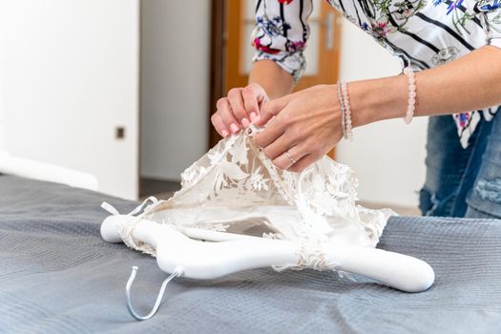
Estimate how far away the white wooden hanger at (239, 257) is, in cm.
67.0
